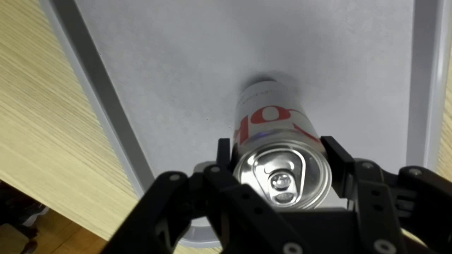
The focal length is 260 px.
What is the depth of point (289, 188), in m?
0.144
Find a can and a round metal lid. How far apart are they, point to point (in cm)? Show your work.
Can: pixel (278, 151), depth ≈ 13.8 cm
Round metal lid: pixel (284, 169), depth ≈ 14.0 cm
Difference in the image plane ≈ 1.1 cm
Depth difference = 14.0 - 13.8 = 0.2 cm
Straight-line distance = sqrt(difference in the image plane^2 + depth difference^2) = sqrt(1.1^2 + 0.2^2) = 1.1 cm
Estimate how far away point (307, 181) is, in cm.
14.3
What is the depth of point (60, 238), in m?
1.476
